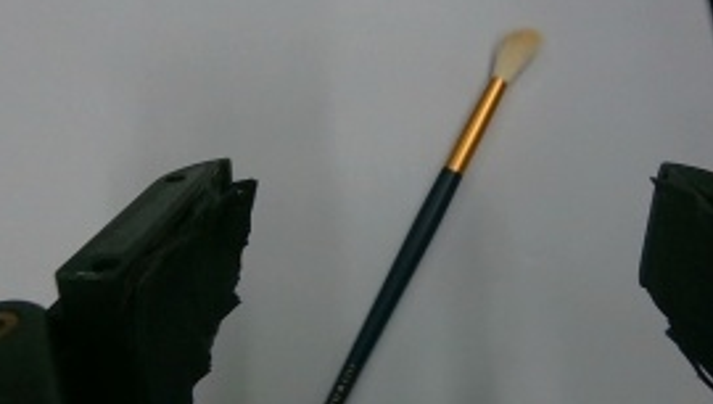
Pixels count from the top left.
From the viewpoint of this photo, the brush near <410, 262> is 19.2 cm away.
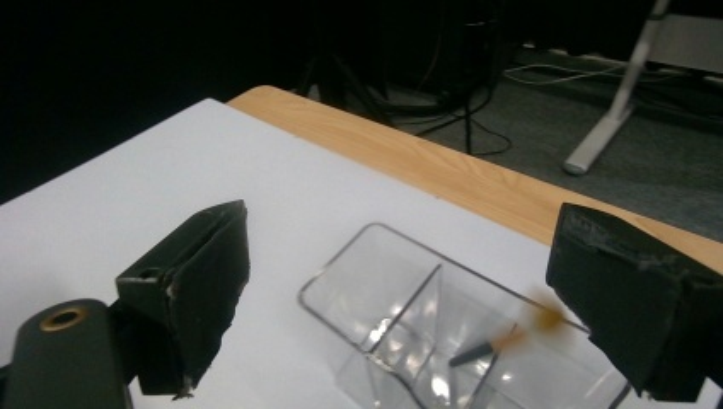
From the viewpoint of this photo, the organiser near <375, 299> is 20.2 cm away.
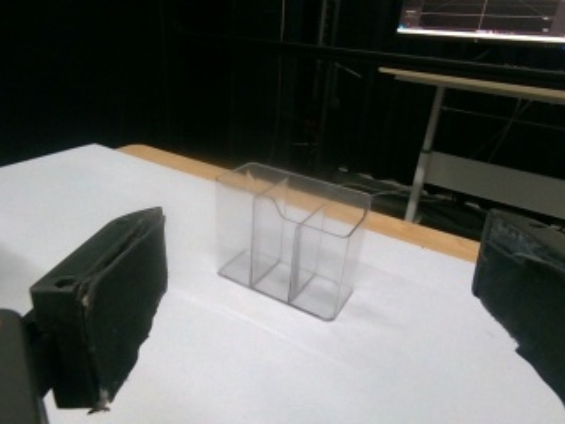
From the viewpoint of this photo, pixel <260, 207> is 32.4 cm away.
